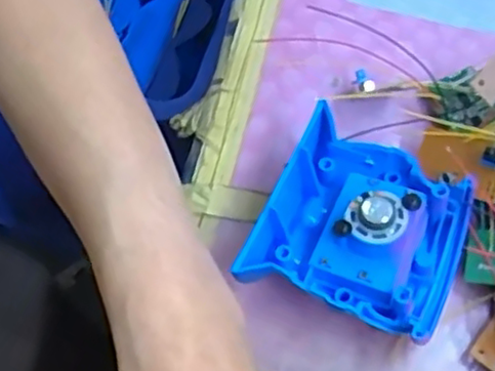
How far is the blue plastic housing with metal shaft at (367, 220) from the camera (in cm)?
31.2
